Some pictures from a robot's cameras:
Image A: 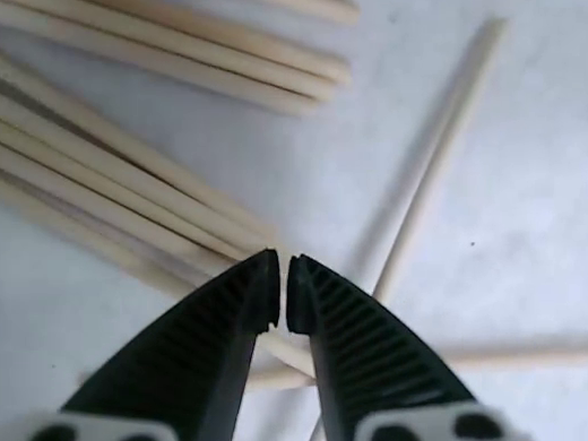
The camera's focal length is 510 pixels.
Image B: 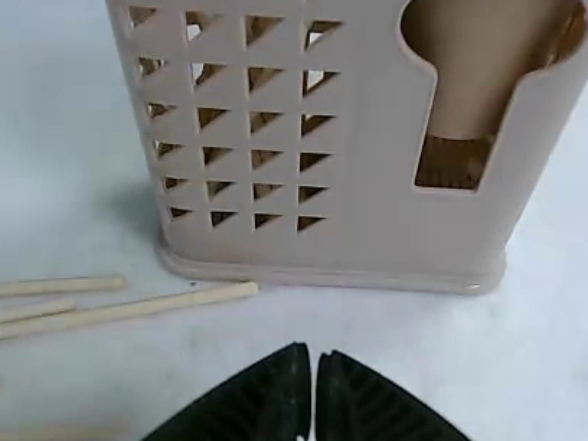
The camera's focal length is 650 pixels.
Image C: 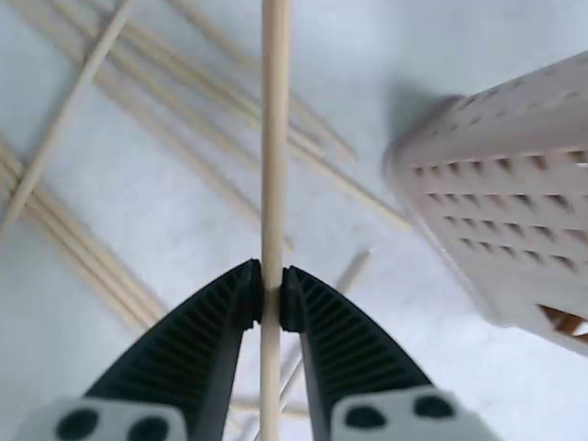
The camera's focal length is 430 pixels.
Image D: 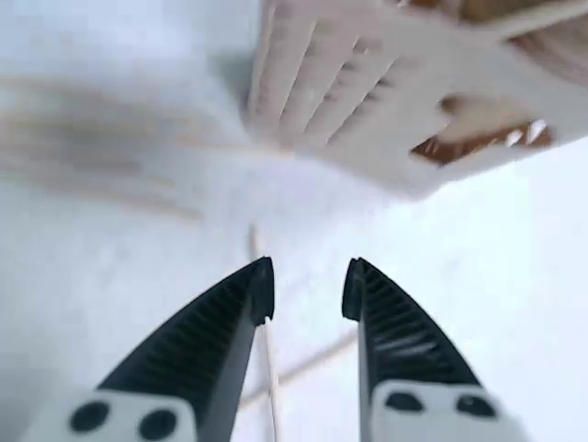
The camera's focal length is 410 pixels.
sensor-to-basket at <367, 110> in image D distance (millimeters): 191
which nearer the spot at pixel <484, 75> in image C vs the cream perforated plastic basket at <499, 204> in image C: cream perforated plastic basket at <499, 204> in image C
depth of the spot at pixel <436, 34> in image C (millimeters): 228
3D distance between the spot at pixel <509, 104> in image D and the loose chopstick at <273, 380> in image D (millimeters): 189
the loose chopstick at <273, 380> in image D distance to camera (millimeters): 245
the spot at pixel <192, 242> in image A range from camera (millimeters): 140
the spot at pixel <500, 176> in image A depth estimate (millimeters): 144
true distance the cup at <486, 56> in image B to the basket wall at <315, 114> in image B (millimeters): 51
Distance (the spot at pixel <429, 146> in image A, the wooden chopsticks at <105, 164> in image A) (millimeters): 88
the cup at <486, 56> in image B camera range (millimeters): 178
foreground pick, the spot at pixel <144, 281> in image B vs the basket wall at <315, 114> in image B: basket wall at <315, 114> in image B
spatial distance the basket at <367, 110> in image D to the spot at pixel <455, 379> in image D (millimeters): 135
